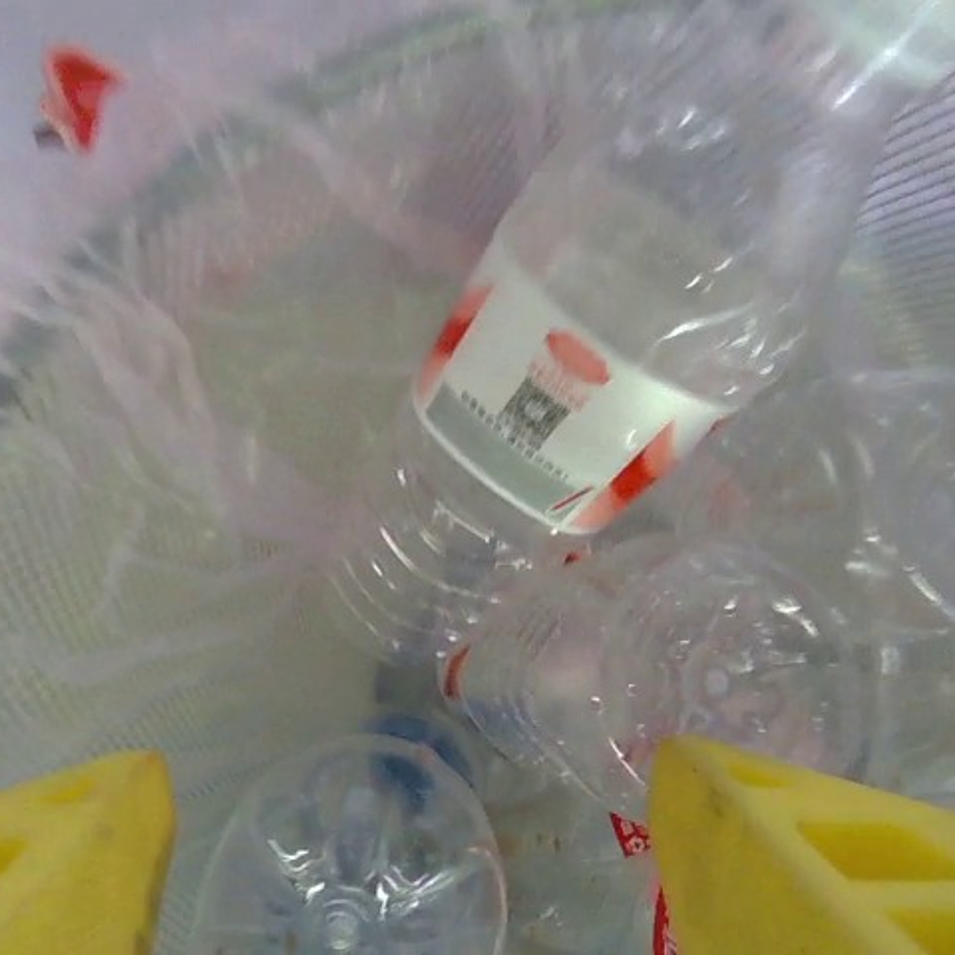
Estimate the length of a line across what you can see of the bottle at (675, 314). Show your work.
Actual size ~ 6.0 cm
Endpoints: (509, 209), (775, 377)
Size in the image = sqrt((775 - 509)**2 + (377 - 209)**2) = 315 px
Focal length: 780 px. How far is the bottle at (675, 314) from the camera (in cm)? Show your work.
Depth = focal length * actual size / size in the image = 780 * 6.0 / 315 = 14.9 cm
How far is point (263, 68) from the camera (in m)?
0.15
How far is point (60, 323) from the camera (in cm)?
14.1
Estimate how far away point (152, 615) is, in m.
0.18
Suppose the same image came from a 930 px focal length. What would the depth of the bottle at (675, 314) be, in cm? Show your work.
Depth = focal length * actual size / size in the image = 930 * 6.0 / 315 = 17.7 cm
